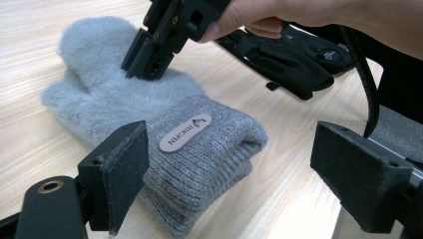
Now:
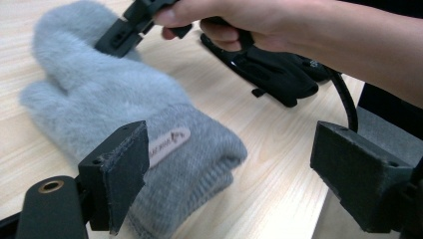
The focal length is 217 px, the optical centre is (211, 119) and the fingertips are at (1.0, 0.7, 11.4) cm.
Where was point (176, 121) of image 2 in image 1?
[195, 110]
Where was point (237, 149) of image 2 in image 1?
[258, 133]
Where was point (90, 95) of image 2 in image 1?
[112, 89]
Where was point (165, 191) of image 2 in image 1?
[191, 172]
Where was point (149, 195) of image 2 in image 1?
[176, 176]
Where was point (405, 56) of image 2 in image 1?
out of view
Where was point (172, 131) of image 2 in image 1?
[193, 118]
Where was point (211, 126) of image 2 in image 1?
[231, 112]
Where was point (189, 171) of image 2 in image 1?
[214, 153]
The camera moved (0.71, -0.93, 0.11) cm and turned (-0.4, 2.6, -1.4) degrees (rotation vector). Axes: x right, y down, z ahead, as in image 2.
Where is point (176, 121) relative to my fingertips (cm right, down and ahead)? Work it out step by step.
Same point in image 1: (195, 110)
Lens distortion: small
With the camera's turn undone = (195, 110) rotated by (0.4, -2.6, 1.4) degrees = (185, 108)
Parallax in y = 108 - 121 = -13 px
Pixels from centre = 108 - 119 = -11 px
Depth = (focal length * move down - pixels from centre * move ahead) / parallax = (217 * (-0.93) - (-11) * 0.11) / (-13) = (-201.81 - (-1.21)) / (-13) = -200.6 / (-13) = 15.4 cm
Right of the camera = (x - centre x) * depth / focal length = (176 - 211) * 15.4 / 217 = -2.5 cm
Down from the camera = (y - centre y) * depth / focal length = (121 - 119) * 15.4 / 217 = 0.1 cm
From the fingertips = (right, down, depth) - fingertips = (-2.5, 0.1, 15.4) - (1.0, 0.7, 11.4) = (-3.5, -0.6, 4.0) cm
Would closing now pinch that exact spot? no
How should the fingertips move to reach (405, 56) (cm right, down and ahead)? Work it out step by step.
Same point in image 1: out of view, so can't triangulate
Estimated depth ≈ 18.8 cm
Right of the camera = (x - centre x) * depth / focal length = (405 - 211) * 18.8 / 217 = 16.8 cm
Down from the camera = (y - centre y) * depth / focal length = (56 - 119) * 18.8 / 217 = -5.5 cm
From the fingertips = (right, down, depth) - fingertips = (16.8, -5.5, 18.8) - (1.0, 0.7, 11.4) = (15.8, -6.2, 7.4) cm
Would closing now pinch that exact spot? no
